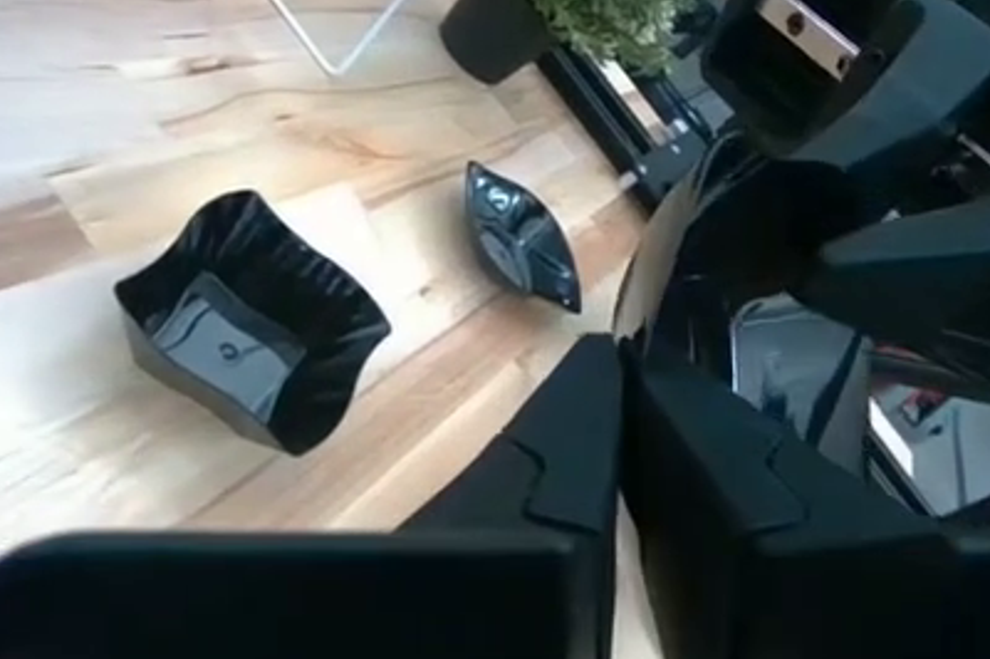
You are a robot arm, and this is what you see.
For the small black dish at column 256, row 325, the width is 8.8 centimeters.
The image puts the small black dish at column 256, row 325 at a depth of 33.6 centimeters.
